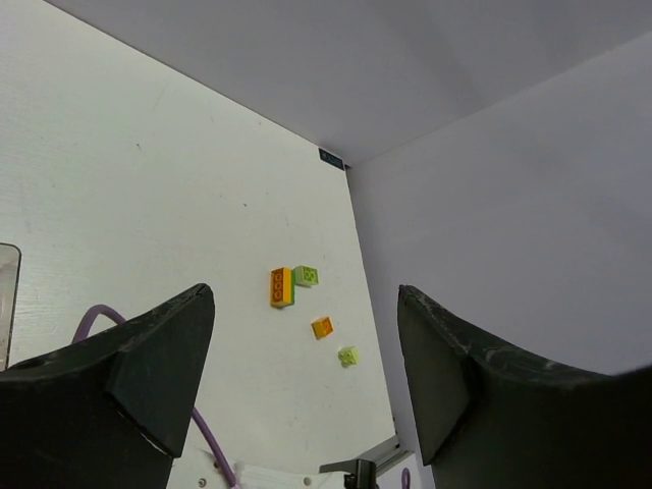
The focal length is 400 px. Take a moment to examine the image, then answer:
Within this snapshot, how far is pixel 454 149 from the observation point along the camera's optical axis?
3.177 ft

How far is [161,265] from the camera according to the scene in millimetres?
551

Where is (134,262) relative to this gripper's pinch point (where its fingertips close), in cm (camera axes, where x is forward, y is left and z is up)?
(37.0, 23.4, -0.1)

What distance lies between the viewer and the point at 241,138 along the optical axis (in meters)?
0.764

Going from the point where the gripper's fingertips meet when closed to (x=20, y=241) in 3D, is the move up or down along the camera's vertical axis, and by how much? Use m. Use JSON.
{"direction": "up", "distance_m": 0.024}

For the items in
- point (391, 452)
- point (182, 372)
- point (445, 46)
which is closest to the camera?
point (182, 372)

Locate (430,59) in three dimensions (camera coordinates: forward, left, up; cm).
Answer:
(75.2, -21.2, 35.7)

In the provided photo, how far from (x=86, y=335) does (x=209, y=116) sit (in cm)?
42.8

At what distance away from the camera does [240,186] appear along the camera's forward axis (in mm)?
723

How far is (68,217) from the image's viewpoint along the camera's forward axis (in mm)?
468

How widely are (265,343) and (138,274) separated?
241 mm

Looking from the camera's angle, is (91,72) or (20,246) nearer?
(20,246)

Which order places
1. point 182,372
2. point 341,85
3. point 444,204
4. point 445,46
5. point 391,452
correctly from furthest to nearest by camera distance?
point 444,204 → point 391,452 → point 341,85 → point 445,46 → point 182,372

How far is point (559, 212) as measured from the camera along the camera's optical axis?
0.823 m

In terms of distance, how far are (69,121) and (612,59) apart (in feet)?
3.214

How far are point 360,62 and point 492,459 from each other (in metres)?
0.761

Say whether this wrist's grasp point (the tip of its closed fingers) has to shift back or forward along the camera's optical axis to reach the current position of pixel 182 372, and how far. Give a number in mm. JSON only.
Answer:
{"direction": "back", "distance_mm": 35}

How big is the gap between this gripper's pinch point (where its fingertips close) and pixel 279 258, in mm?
609

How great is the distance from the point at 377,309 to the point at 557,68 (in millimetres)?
672

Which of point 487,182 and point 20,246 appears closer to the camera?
point 20,246

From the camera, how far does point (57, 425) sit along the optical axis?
0.198ft

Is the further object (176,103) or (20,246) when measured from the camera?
(176,103)

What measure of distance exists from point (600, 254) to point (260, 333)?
671 millimetres

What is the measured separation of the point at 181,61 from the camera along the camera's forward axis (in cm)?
66.0

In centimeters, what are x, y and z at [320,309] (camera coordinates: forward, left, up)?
(81.4, -0.4, -12.3)

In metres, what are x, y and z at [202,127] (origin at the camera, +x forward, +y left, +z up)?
(0.687, 0.200, 0.208)

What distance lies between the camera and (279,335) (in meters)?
0.698
